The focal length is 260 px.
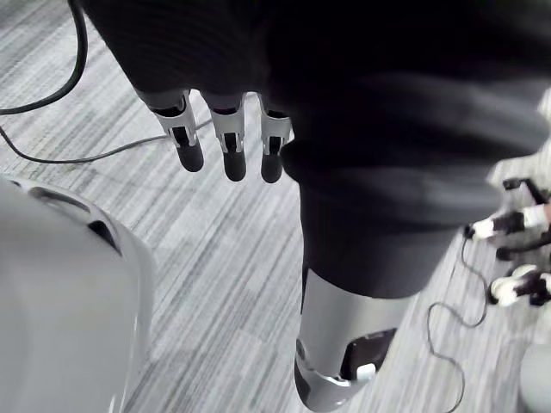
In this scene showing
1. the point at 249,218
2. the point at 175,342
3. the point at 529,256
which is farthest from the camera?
the point at 529,256

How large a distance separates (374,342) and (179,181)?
611mm

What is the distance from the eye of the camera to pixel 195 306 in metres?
0.57

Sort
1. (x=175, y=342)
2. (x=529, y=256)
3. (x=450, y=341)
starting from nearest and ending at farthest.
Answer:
(x=175, y=342)
(x=450, y=341)
(x=529, y=256)

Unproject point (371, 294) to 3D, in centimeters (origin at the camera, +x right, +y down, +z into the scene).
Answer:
(2.0, 1.8, 5.7)

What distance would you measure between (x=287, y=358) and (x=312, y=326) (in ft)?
2.13

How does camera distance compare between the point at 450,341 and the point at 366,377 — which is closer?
the point at 366,377

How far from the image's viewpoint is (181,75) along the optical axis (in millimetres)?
64

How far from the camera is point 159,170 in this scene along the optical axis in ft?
1.95

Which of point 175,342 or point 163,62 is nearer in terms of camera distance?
point 163,62

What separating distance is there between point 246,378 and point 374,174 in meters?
0.68

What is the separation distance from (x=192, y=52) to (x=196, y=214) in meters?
0.58

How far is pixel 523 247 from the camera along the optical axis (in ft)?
3.64

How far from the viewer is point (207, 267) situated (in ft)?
1.96

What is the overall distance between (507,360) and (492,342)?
131 mm

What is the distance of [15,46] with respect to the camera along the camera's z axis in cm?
54.4

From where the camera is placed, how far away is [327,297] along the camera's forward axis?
6.3 cm

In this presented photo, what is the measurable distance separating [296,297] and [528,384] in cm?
114.8

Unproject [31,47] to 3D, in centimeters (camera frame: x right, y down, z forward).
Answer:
(-56.2, -37.7, 55.5)

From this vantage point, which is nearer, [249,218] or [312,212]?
[312,212]

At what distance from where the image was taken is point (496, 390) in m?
0.99

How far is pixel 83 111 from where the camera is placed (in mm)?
573

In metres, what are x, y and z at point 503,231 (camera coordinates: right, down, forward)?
(0.859, 0.062, 0.990)
